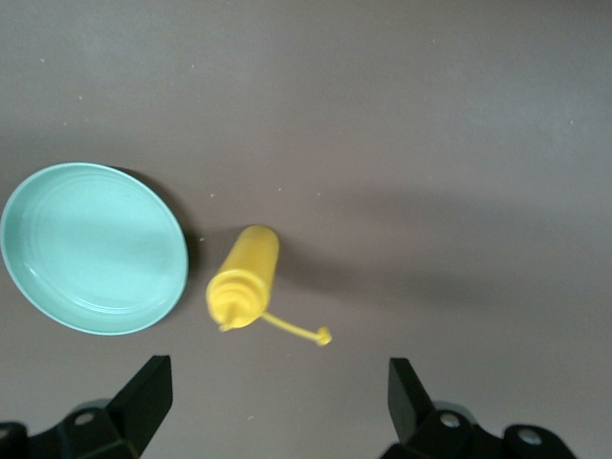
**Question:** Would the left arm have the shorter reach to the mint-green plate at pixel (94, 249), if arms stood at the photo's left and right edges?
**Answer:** yes

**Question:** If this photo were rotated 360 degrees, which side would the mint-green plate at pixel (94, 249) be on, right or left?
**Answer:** left

